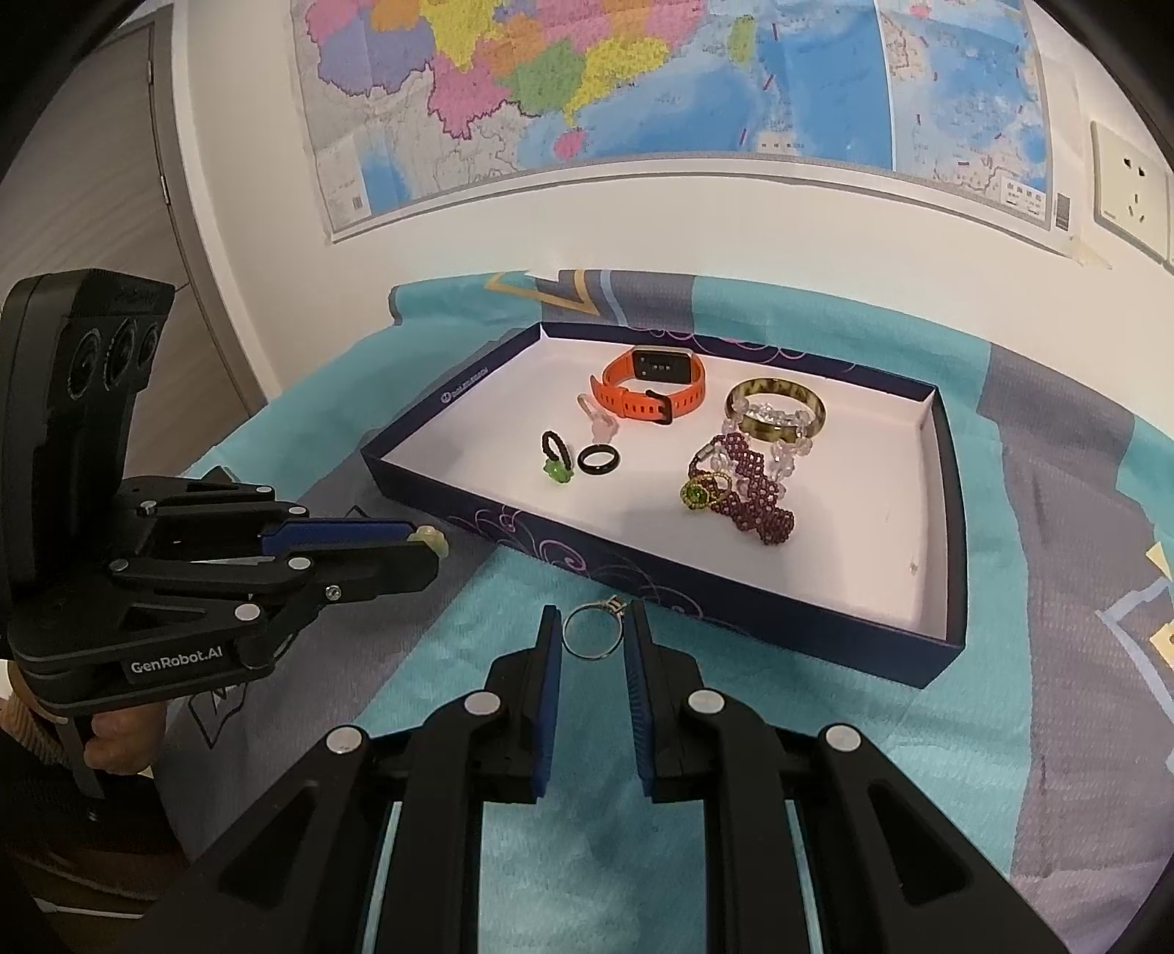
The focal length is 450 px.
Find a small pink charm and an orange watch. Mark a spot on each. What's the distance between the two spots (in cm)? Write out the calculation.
Small pink charm: at (605, 425), depth ≈ 25.1 cm
Orange watch: at (666, 365), depth ≈ 28.4 cm
Gap in the image plane ≈ 6.3 cm
Depth gap = 28.4 − 25.1 = 3.3 cm
Distance = √(gap in the image plane² + depth gap²) = √(6.3² + 3.3²) = 7.1 cm
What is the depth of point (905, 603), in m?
0.149
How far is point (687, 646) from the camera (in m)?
0.158
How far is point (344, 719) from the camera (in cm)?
15.1
